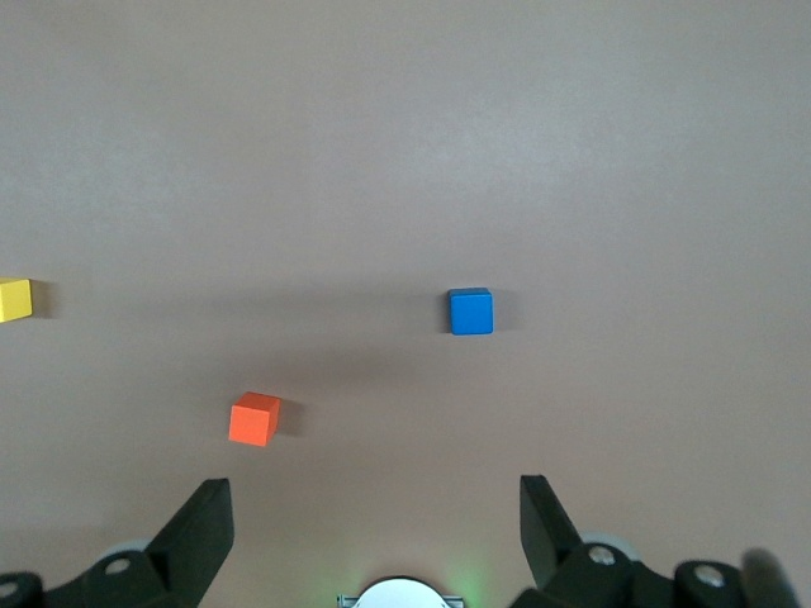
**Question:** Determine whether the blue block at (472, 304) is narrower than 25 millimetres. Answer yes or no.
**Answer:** no

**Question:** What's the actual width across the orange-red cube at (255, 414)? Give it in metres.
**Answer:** roughly 0.059 metres

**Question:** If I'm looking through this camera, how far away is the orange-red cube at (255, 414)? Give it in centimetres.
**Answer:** roughly 62.6 centimetres

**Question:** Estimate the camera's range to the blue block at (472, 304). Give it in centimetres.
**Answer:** roughly 58.6 centimetres

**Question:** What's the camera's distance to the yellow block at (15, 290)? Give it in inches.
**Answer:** roughly 25.0 inches

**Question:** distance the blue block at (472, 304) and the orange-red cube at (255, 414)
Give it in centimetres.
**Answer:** roughly 30.9 centimetres

